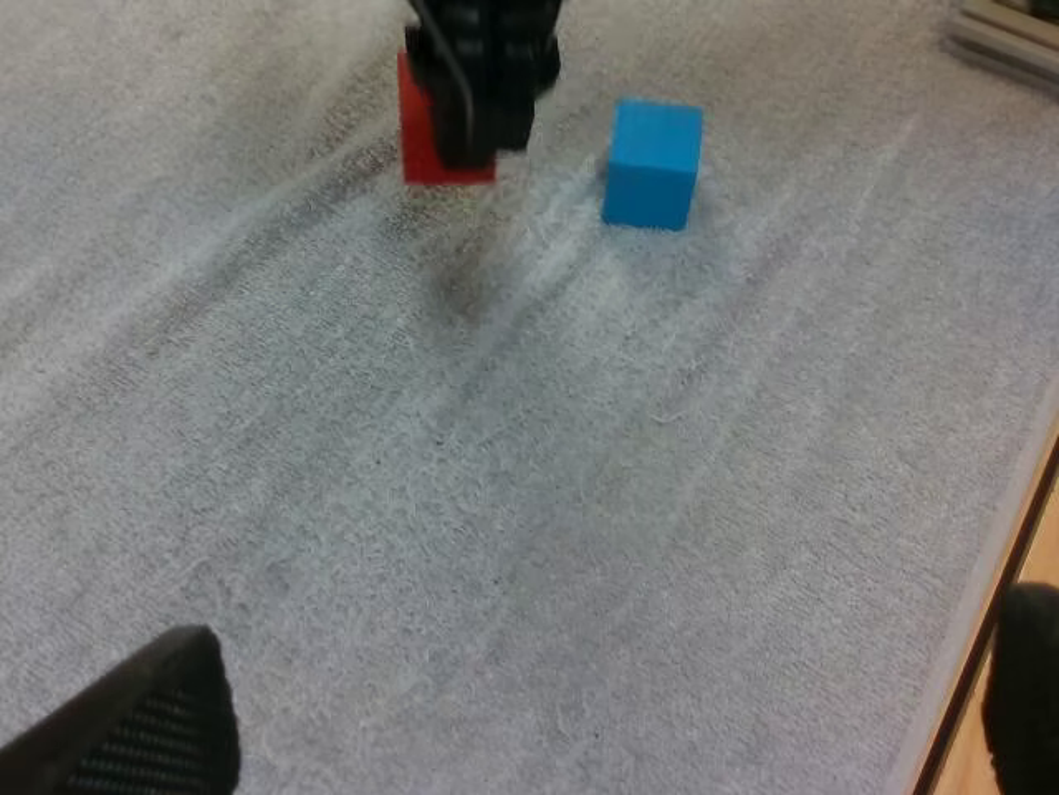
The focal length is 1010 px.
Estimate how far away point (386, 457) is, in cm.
40.0
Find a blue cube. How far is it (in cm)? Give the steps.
Pixel: (656, 148)
Endpoints: (645, 226), (662, 104)
Size in pixels = √((662 − 645)² + (226 − 104)²) = 123 px
Actual size ≈ 5.3 cm
Depth = focal length × actual size ÷ size in pixels = 1010 × 5.3 ÷ 123 = 43.5 cm
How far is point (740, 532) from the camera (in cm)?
38.5
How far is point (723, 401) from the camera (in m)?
0.414
